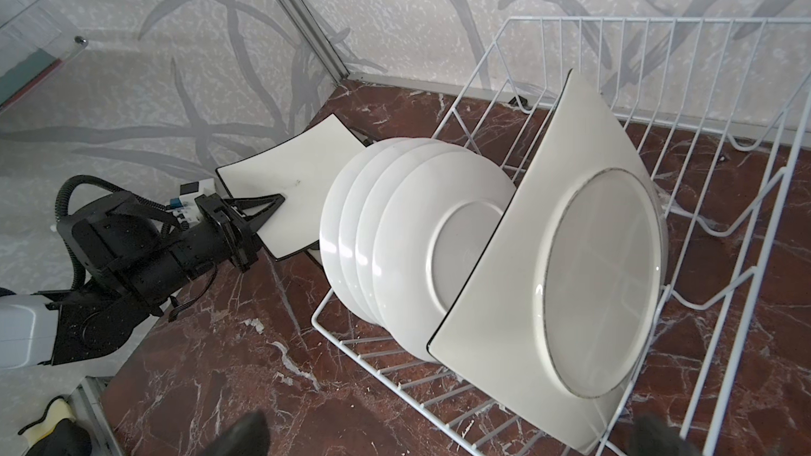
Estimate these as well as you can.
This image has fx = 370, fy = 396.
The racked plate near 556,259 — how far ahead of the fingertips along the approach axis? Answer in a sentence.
The approach depth from the fingertips to the racked plate near 556,259 is about 136 mm.
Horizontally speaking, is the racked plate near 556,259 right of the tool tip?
yes
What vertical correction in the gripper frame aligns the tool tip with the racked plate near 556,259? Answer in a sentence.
In the gripper frame, the vertical correction needed to align with the racked plate near 556,259 is 39 mm down.
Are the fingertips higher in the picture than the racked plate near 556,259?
No.
